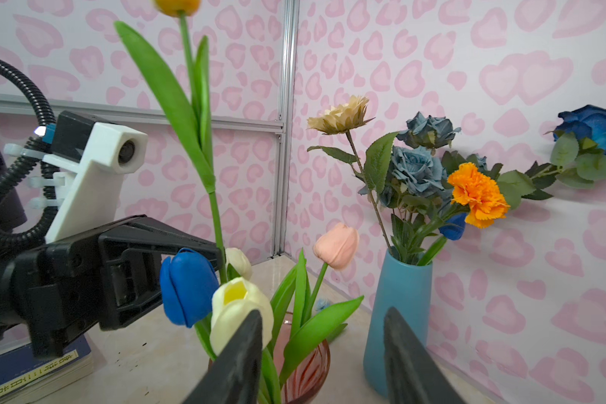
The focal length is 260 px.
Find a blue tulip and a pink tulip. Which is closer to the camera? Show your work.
Blue tulip: at (188, 279), depth ≈ 15.7 cm
Pink tulip: at (335, 247), depth ≈ 23.7 cm
Depths: 15.7 < 23.7
Closer: blue tulip
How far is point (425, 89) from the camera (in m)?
0.528
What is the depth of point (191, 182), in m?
0.687
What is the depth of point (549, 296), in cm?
39.8
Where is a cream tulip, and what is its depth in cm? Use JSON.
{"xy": [238, 298], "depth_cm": 12.7}
